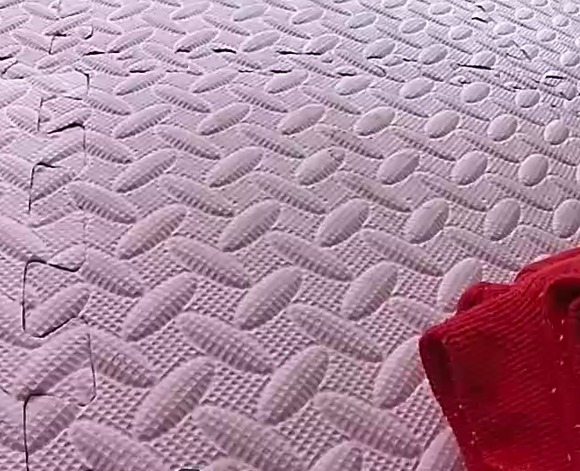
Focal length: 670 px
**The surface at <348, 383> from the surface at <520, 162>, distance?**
About 17.7 cm

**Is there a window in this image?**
No

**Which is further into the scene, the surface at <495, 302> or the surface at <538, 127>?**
The surface at <538, 127>

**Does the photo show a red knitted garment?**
Yes

